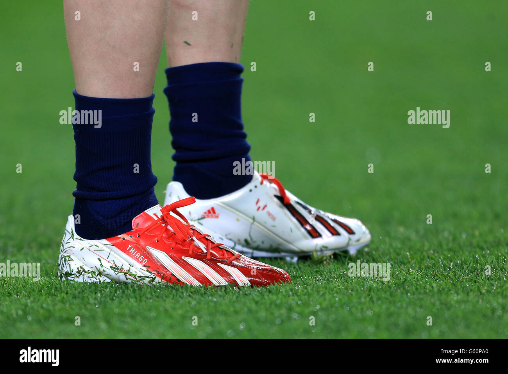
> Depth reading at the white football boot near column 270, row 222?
110.5 centimetres
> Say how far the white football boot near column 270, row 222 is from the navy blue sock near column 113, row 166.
27.2 centimetres
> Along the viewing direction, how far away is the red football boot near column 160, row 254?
92.4 centimetres
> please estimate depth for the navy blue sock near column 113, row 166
91.7 centimetres
